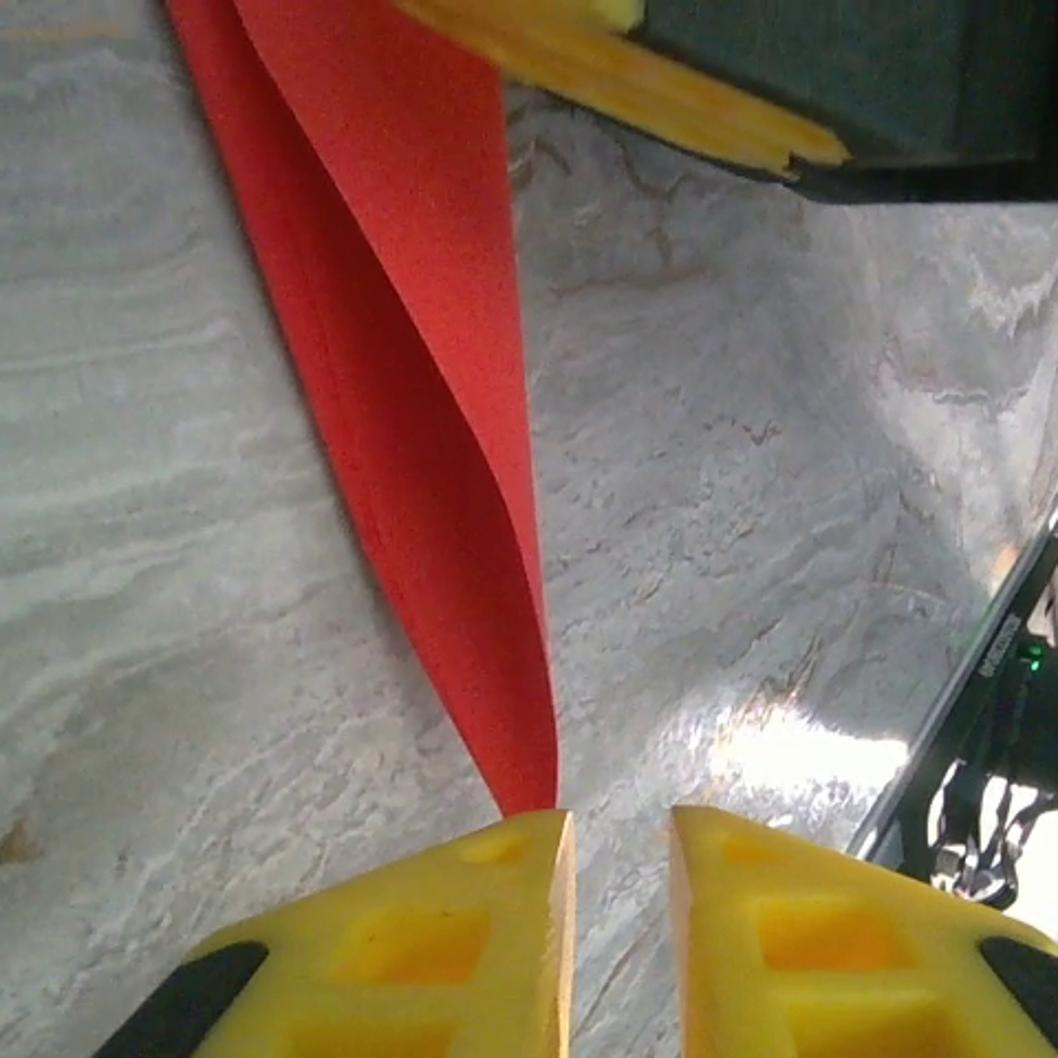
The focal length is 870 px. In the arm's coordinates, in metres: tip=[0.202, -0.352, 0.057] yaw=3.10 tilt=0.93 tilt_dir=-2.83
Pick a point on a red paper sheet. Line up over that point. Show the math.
Red paper sheet: at (358, 126)
Where the gripper would land: (371, 750)
Error right in the picture ≈ -0.003 m
Error up in the picture ≈ 0.080 m
Picture right, in the arm's axes = (cos(yaw), sin(yaw)) = (cos(3.10), sin(3.10)) = (-0.999, 0.042)
Picture up, in the arm's axes = (-sin(yaw), cos(yaw)) = (-0.042, -0.999)
Move = error right * picture right + error up * picture up = -0.003 * (-0.999, 0.042) + 0.080 * (-0.042, -0.999) = (0.000, -0.080) m
Target = tip + move = (0.202, -0.352) + (0.000, -0.080) = (0.202, -0.432) m
Length of the move = sqrt(0.000^2 + (-0.080)^2) = 0.080 m
Already lined up (within 0.02 m)? 0.080 >= 0.02, so no
